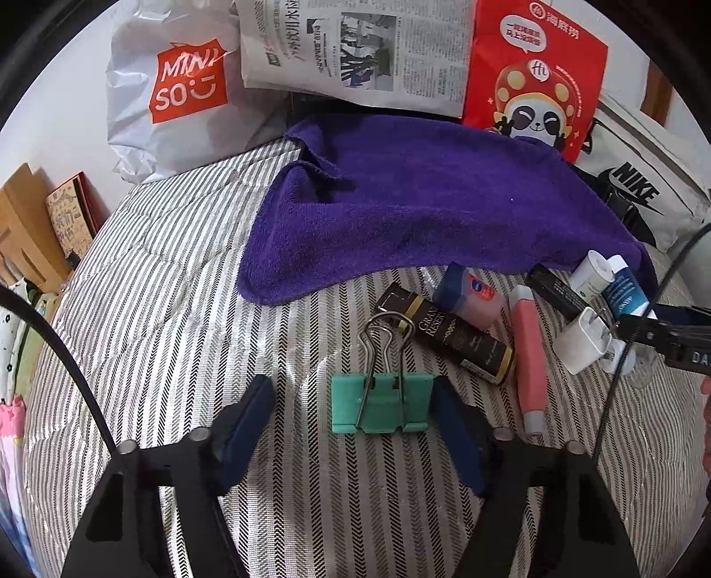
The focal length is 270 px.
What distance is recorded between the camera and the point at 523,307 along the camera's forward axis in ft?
0.433

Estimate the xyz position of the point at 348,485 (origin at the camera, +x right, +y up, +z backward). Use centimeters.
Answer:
(-0.1, -7.3, -9.6)

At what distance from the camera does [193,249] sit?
17.7 cm

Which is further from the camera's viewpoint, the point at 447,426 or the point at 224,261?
the point at 224,261

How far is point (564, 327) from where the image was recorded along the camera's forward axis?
0.142 m

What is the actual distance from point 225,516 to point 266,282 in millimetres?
119

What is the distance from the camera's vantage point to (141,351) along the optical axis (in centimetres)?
12.7

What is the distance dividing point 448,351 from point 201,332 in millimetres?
131

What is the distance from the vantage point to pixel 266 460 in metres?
0.101

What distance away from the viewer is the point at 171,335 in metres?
0.134

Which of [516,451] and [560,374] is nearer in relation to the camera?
[516,451]

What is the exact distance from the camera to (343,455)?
10.4 centimetres

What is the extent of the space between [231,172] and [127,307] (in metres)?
0.181

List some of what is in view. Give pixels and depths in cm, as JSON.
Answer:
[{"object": "dark gold-banded tube", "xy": [444, 334], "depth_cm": 12.7}, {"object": "green binder clip", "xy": [381, 402], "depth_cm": 10.7}, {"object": "striped bed cover", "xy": [177, 276], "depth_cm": 16.2}]

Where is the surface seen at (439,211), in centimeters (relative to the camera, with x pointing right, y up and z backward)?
(4.9, 5.4, -14.0)

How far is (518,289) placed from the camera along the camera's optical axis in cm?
14.1

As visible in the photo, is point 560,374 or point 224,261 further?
point 224,261

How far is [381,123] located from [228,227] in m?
0.207
